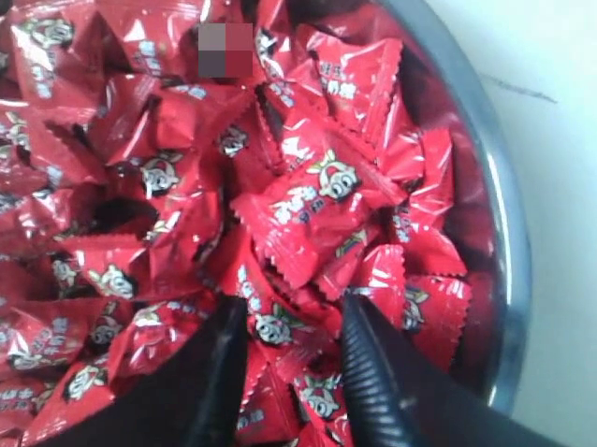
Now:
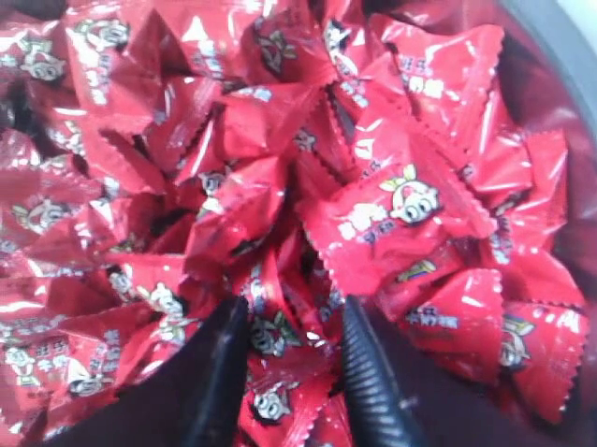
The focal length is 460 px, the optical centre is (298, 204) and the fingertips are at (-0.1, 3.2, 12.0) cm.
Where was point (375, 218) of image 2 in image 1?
[307, 198]
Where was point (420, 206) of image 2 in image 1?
[343, 182]
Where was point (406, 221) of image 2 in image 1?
[333, 197]
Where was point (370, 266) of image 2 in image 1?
[307, 245]
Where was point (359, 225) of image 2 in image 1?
[294, 207]
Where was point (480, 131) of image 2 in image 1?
[385, 128]
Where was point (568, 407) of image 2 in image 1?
[456, 362]
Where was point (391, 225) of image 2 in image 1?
[321, 203]
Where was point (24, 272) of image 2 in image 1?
out of view
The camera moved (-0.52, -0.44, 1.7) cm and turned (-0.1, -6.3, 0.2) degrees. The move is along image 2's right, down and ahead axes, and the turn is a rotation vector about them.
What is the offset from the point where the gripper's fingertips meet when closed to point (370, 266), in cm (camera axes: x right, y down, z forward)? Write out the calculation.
Match in image 1: (307, 245)
Lens distortion: small
Without the rotation = (307, 245) rotated by (0.1, 6.3, -0.2) degrees = (358, 244)
Shift in y = 244 − 266 = -22 px
Pixels from centre = 244 − 204 = 40 px
Depth = (focal length × move down − pixels from centre × move ahead) ÷ shift = (460 × (-0.44) − 40 × 1.7) ÷ (-22) = (-202.4 − 68) ÷ (-22) = -270.4 ÷ (-22) = 12.3 cm
Right of the camera = (x − centre x) × depth ÷ focal length = (370 − 298) × 12.3 ÷ 460 = 1.9 cm
Down from the camera = (y − centre y) × depth ÷ focal length = (266 − 204) × 12.3 ÷ 460 = 1.7 cm
Offset = (right, down, depth) − fingertips = (1.9, 1.7, 12.3) − (-0.1, 3.2, 12.0) = (2.0, -1.5, 0.3) cm
Is that point where the fingertips would close? maybe
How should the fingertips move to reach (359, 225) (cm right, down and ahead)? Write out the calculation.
Match in image 1: (294, 207)
Lens distortion: small
Without the rotation = (294, 207) rotated by (0.1, 6.3, -0.2) degrees = (345, 206)
Shift in y = 206 − 225 = -19 px
Pixels from centre = 206 − 204 = 2 px
Depth = (focal length × move down − pixels from centre × move ahead) ÷ shift = (460 × (-0.44) − 2 × 1.7) ÷ (-19) = (-202.4 − 3.4) ÷ (-19) = -205.8 ÷ (-19) = 10.8 cm
Right of the camera = (x − centre x) × depth ÷ focal length = (359 − 298) × 10.8 ÷ 460 = 1.4 cm
Down from the camera = (y − centre y) × depth ÷ focal length = (225 − 204) × 10.8 ÷ 460 = 0.5 cm
Offset = (right, down, depth) − fingertips = (1.4, 0.5, 10.8) − (-0.1, 3.2, 12.0) = (1.5, -2.7, -1.2) cm
Is that point where the fingertips would close? no
